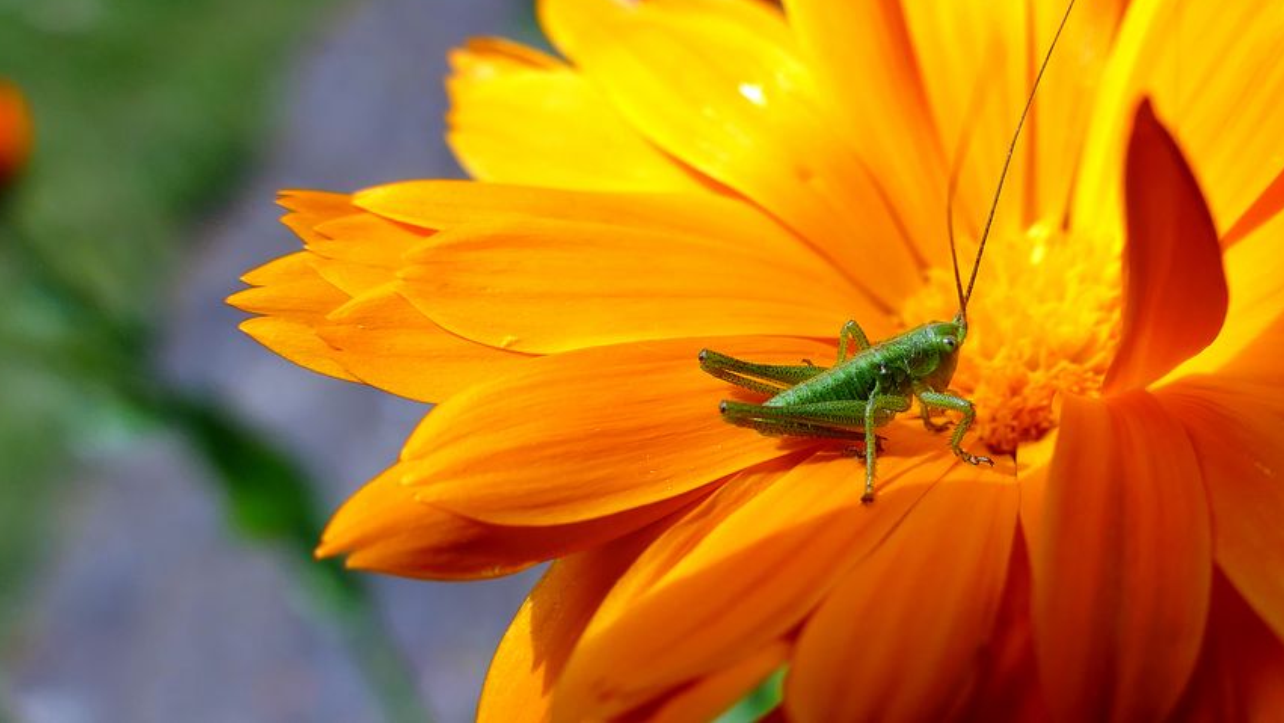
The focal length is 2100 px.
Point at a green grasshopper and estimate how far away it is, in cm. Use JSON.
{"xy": [886, 361], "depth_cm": 10.0}
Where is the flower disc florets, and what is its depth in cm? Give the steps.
Pixel: (1031, 329)
Edge pixels: (979, 441), (1073, 233)
Span in the image = √((1073 - 979)² + (441 - 233)²) = 228 px
True span ≈ 1.2 cm
Depth = focal length × true span / span in the image = 2100 × 1.2 / 228 = 11.1 cm
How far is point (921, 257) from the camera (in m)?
0.113
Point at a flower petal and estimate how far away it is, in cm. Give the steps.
Pixel: (617, 286)
Edge pixels: (405, 281), (866, 308)
Span in the image = √((866 - 405)² + (308 - 281)²) = 462 px
True span ≈ 2.1 cm
Depth = focal length × true span / span in the image = 2100 × 2.1 / 462 = 9.5 cm
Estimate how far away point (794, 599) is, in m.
0.083
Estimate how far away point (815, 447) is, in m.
0.095
